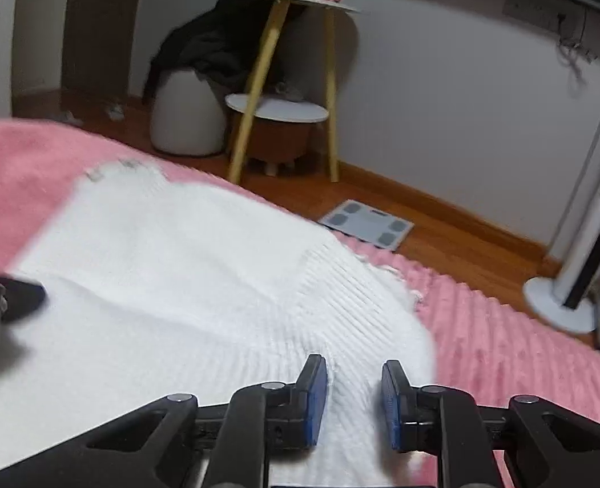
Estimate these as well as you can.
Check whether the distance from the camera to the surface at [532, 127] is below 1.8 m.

yep

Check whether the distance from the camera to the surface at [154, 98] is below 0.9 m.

nope

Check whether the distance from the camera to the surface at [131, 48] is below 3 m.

yep

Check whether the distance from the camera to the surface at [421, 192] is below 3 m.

yep

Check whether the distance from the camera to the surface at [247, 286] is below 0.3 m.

yep

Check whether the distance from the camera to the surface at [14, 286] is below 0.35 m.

yep

